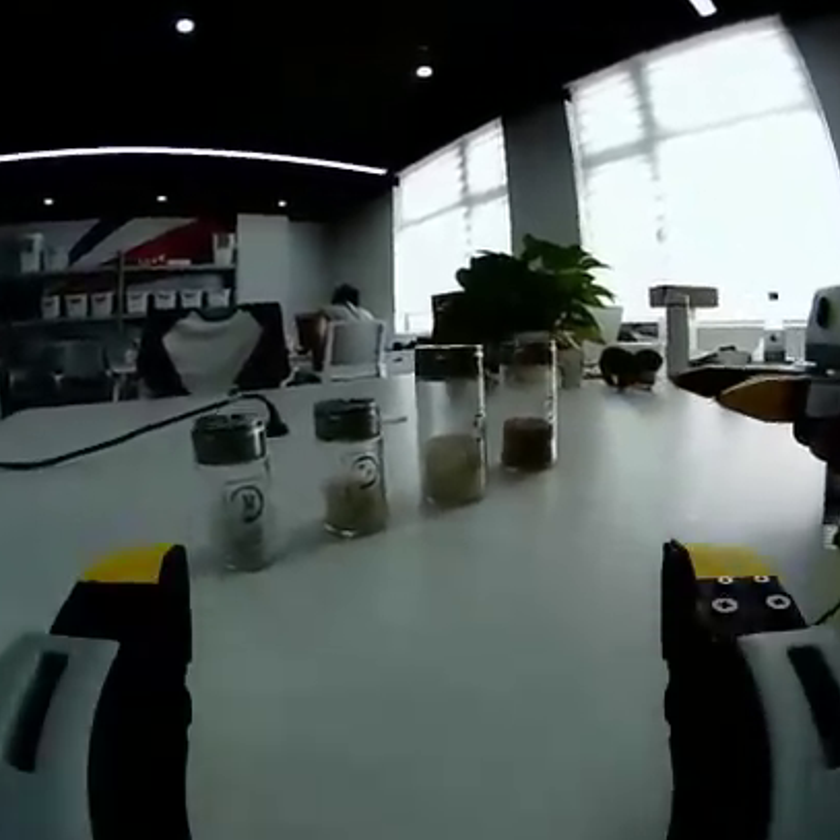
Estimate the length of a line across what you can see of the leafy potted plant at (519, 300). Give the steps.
Actual size ~ 36.0 cm
Edges: (459, 281), (597, 325)
Size in the image = sqrt((597 - 459)**2 + (325 - 281)**2) = 145 px
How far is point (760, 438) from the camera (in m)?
0.40
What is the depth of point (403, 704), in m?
0.12
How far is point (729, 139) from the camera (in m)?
1.75
